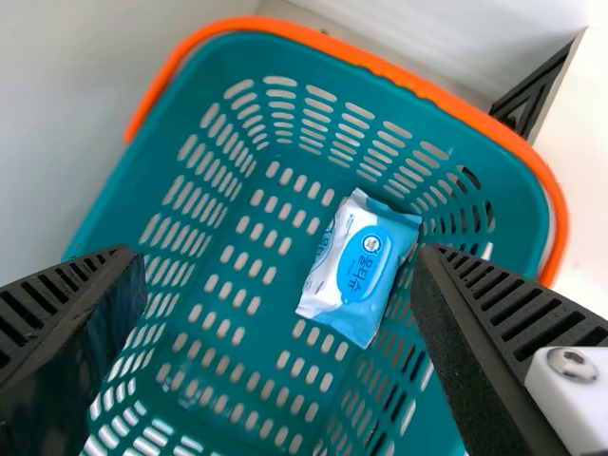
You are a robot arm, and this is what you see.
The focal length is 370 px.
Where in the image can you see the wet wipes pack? (356,267)
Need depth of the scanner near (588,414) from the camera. I can't tell, because I don't see any scanner.
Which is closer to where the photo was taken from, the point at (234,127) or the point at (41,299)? The point at (41,299) sits closer.
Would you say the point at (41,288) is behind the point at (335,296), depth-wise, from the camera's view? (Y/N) N
